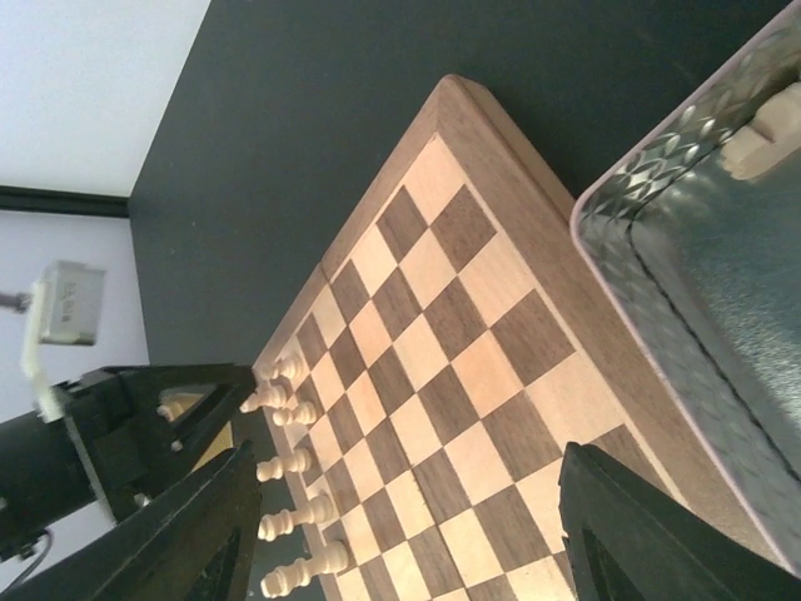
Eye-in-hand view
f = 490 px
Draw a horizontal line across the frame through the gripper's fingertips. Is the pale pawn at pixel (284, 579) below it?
yes
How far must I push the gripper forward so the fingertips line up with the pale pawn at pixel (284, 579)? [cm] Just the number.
11.1
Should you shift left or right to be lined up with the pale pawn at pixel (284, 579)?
left
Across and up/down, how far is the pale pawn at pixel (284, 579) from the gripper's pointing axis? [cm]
6.9 to the left, 19.6 down
